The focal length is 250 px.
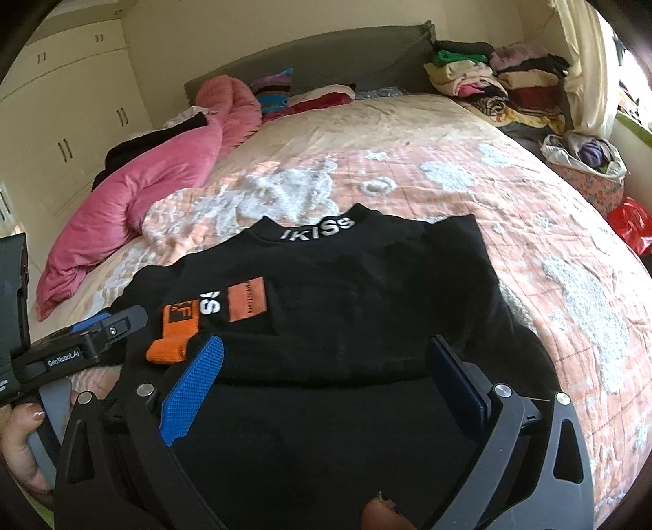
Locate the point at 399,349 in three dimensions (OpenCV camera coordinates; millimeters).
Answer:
(57, 62, 177)

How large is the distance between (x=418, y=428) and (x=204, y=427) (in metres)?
0.156

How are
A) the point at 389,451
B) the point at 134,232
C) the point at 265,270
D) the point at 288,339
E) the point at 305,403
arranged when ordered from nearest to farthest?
the point at 389,451, the point at 305,403, the point at 288,339, the point at 265,270, the point at 134,232

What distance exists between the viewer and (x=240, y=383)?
0.586ft

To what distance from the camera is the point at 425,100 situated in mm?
1056

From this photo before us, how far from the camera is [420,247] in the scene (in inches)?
9.74

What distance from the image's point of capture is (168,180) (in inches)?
22.64

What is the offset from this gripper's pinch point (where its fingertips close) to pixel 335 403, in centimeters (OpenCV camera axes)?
(0.7, 5.8, 2.7)

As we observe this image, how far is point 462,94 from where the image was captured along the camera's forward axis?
101.7 cm

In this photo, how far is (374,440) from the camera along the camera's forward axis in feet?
0.427

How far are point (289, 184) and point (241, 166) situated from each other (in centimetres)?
35.0

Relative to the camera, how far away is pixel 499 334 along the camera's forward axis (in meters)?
0.151

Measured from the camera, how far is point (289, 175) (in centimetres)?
50.4

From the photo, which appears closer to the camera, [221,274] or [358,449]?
[358,449]

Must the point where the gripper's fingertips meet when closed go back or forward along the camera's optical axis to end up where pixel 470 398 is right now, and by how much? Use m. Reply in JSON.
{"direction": "back", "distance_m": 0.065}

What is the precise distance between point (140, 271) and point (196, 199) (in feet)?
1.013

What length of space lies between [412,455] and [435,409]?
0.035 meters

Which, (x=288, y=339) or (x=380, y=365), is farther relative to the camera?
(x=288, y=339)

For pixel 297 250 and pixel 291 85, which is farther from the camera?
pixel 291 85

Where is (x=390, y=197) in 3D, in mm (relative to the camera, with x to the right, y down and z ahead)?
(99, -105, 358)

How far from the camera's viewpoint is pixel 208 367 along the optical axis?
0.306 ft

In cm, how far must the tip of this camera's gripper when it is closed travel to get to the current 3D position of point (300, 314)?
9.6

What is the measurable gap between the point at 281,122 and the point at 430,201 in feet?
4.009

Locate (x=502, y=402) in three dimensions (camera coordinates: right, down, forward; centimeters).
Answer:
(5.6, 4.2, 5.5)

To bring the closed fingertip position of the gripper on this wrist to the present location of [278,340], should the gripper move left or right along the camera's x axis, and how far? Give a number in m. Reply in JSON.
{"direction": "left", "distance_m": 0.039}

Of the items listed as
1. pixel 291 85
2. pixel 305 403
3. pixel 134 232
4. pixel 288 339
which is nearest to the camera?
pixel 305 403

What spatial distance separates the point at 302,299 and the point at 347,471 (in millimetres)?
156
